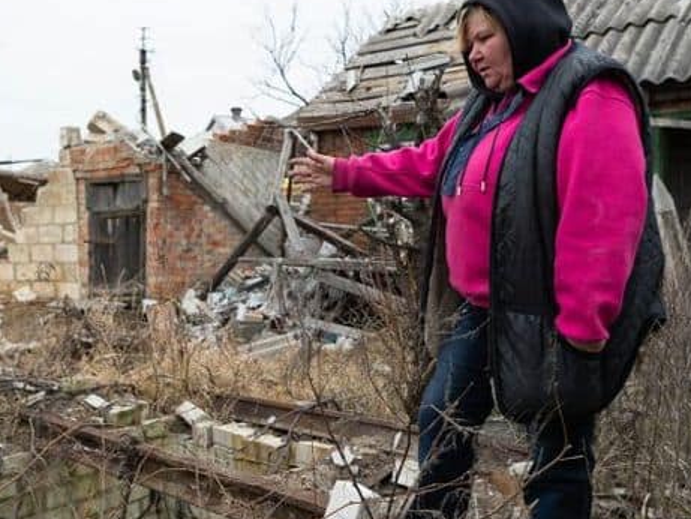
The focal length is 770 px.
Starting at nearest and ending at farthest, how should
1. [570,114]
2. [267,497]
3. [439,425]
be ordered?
[570,114] → [439,425] → [267,497]

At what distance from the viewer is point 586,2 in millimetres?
10029

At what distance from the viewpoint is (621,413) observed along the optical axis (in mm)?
3454

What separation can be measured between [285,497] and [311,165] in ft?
5.04

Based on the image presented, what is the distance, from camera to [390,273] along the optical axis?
458 centimetres

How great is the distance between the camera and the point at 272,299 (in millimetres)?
9416

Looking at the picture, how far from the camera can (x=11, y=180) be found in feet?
53.4

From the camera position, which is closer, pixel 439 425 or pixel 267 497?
pixel 439 425

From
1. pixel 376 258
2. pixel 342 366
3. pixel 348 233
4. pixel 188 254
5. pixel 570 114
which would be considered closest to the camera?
pixel 570 114

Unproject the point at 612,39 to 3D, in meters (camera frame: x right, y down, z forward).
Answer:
(3.02, -2.50, 9.03)

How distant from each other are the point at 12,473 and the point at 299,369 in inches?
96.8

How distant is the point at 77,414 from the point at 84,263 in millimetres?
6565

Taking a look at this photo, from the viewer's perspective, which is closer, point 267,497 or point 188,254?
point 267,497

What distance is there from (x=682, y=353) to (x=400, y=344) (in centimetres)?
135

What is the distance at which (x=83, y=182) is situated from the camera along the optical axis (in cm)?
1198

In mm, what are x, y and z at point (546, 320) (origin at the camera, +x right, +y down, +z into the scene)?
(524, 160, 2067)

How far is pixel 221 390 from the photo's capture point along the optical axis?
252 inches

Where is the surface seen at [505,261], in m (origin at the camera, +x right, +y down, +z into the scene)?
(0.43, 0.01, 2.11)

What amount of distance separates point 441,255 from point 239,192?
968 cm

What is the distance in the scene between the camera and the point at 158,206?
36.8ft

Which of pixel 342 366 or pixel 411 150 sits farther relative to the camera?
pixel 342 366

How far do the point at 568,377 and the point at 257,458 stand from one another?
147 inches

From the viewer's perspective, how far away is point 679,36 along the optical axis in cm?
860
